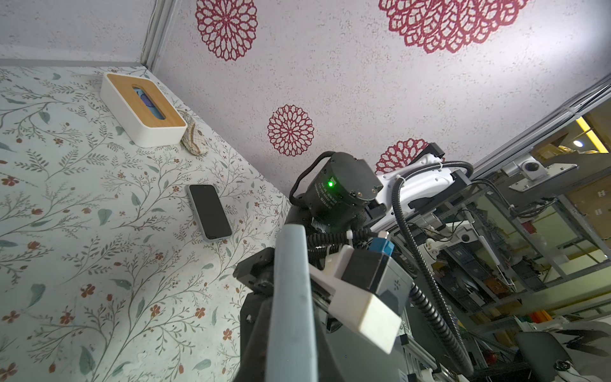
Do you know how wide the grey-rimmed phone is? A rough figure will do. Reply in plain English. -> The grey-rimmed phone is approximately 7 centimetres in width.
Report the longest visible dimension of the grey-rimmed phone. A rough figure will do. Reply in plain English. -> The longest side of the grey-rimmed phone is approximately 15 centimetres.
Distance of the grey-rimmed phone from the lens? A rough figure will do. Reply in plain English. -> Measured from the camera, the grey-rimmed phone is 52 centimetres away.
